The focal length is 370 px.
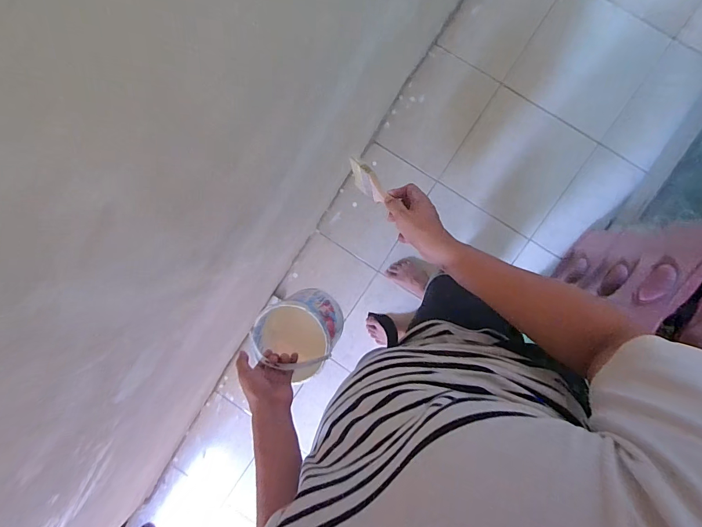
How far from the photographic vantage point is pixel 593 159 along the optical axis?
1.23 metres

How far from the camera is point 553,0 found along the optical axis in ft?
4.09

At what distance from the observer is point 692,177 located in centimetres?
102.8

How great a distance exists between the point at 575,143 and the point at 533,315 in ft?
3.50

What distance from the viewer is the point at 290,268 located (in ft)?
4.73

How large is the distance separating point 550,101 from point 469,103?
0.960 feet

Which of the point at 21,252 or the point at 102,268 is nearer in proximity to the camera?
the point at 21,252

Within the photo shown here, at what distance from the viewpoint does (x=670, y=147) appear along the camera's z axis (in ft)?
3.77

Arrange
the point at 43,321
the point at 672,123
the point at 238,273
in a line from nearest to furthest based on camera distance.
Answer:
the point at 43,321, the point at 238,273, the point at 672,123

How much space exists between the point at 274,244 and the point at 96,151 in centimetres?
64.9

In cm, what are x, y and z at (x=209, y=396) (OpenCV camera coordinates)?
(-61.4, 57.7, 159.1)

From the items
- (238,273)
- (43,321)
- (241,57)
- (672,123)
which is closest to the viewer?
(43,321)

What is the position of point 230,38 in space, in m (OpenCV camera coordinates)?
(-0.139, -0.258, 0.420)

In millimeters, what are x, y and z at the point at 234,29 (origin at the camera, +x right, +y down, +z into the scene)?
(-133, -266, 417)

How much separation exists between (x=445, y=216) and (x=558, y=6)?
79.9 centimetres

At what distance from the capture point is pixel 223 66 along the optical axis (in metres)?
0.43

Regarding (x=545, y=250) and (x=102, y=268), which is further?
(x=545, y=250)

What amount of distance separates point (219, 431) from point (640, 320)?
1699mm

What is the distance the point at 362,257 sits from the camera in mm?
1414

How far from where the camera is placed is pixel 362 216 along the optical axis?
137.6 centimetres

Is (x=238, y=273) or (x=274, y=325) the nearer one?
(x=238, y=273)

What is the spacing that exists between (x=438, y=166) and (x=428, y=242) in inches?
34.94

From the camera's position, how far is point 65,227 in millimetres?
344
